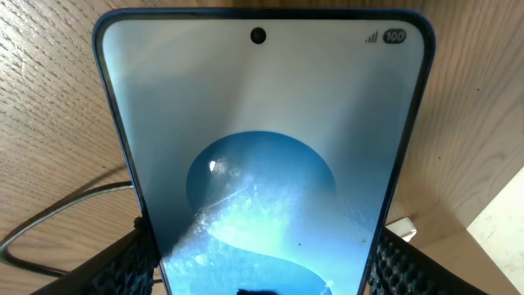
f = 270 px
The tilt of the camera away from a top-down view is 53 deg.
